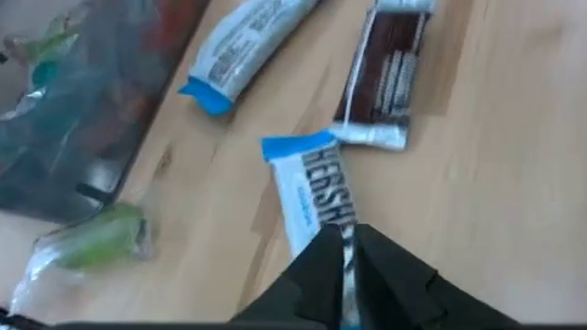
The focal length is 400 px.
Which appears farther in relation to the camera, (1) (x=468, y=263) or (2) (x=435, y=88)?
(2) (x=435, y=88)

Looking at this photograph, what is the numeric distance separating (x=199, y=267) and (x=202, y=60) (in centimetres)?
9.9

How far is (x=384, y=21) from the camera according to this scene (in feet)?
0.57

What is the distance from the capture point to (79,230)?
0.633 feet

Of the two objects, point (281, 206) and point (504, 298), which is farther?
point (281, 206)

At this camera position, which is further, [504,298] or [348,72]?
[348,72]

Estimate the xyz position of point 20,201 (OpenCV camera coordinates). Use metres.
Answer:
(-0.114, 0.015, 0.168)

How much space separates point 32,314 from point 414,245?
181 millimetres

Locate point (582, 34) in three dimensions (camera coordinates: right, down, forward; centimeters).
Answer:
(11.3, -5.1, 14.8)

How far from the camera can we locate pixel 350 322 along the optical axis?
0.13 m

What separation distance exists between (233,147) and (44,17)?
21.6cm

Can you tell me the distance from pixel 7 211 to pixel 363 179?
0.491 ft

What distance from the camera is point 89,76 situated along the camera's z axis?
18.0 centimetres

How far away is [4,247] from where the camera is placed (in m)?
0.22

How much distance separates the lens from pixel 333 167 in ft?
0.50

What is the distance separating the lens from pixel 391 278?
7.1cm

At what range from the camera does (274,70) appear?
200mm

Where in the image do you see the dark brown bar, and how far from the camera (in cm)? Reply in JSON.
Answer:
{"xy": [387, 83], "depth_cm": 16.2}
